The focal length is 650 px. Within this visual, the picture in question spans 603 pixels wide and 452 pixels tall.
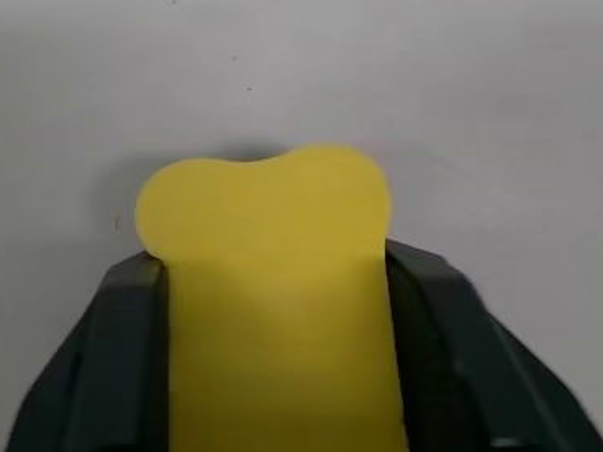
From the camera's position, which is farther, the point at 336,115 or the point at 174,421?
the point at 336,115

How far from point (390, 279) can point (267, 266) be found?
0.054 ft

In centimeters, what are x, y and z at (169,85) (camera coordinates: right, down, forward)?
(-2.3, -2.5, 11.2)

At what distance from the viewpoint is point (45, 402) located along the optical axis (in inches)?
2.52

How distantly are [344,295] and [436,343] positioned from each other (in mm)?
17

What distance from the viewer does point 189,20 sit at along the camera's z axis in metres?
0.116

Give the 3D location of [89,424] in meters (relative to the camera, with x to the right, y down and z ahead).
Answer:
(-0.020, 0.019, 0.060)

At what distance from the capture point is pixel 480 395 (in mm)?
68

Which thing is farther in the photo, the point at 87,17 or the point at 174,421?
the point at 87,17

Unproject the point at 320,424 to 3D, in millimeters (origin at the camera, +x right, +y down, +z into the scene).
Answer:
(2, 25, 83)

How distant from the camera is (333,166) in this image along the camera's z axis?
0.315 ft

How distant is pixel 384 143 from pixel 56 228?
0.058 meters

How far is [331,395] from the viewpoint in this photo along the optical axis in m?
0.084

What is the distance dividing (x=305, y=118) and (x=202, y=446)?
59 mm

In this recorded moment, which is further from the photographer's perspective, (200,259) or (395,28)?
(395,28)

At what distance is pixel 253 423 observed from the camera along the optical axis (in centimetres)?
8.2

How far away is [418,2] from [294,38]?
2.5 centimetres

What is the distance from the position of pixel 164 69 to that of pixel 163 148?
15 millimetres

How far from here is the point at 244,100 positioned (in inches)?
4.48

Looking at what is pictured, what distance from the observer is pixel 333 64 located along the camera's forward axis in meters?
0.118

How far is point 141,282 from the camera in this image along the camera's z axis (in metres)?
0.079
